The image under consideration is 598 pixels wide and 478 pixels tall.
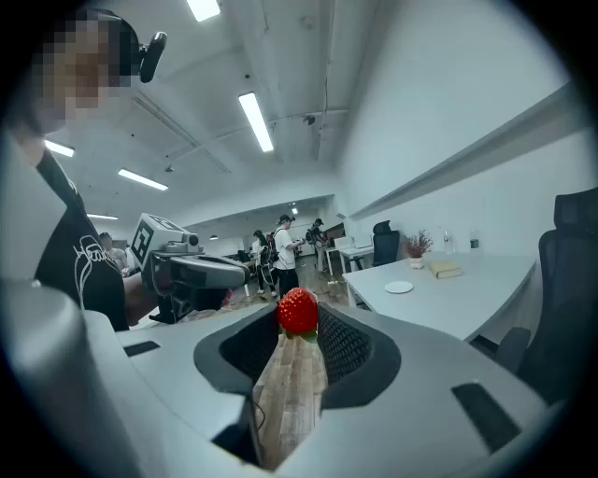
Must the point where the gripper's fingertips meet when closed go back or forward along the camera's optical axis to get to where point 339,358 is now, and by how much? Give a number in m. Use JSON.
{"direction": "back", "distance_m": 0.040}

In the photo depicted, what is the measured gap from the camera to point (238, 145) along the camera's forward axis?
260.8 cm

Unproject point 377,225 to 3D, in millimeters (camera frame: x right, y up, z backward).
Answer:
(1105, 157, -1839)

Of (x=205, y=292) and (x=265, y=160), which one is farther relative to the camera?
(x=265, y=160)

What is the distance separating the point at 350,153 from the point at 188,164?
3.750 metres

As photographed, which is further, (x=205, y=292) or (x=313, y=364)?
(x=313, y=364)

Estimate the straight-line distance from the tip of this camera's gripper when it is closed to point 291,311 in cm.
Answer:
0.9

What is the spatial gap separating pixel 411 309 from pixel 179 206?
17.338 feet

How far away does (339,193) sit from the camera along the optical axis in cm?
338.4

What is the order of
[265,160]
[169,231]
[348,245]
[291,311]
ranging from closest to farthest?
[291,311] → [169,231] → [348,245] → [265,160]

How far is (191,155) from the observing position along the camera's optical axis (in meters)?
2.502

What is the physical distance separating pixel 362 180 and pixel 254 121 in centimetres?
187.8

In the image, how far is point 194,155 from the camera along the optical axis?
254.3 centimetres

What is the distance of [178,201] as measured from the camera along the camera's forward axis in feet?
11.634

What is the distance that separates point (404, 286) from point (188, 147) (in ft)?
13.056

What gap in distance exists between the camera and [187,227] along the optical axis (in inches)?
144.56

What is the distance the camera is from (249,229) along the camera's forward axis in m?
5.092

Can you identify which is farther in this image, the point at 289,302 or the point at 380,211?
the point at 380,211

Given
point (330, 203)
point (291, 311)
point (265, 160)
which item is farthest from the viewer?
point (330, 203)

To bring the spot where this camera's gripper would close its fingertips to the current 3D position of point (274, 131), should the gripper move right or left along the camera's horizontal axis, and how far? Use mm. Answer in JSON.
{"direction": "left", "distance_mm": 451}

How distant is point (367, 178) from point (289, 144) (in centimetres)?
191.2

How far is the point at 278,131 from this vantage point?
90.87 inches

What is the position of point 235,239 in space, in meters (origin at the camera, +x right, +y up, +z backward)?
(-2.382, -0.110, -5.099)

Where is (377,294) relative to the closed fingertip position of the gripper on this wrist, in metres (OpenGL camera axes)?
(0.422, -0.255, -0.555)

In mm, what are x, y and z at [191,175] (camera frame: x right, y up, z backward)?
(-2992, 1716, -3186)

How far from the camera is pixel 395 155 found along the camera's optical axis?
1.198 m

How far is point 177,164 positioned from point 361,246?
4599mm
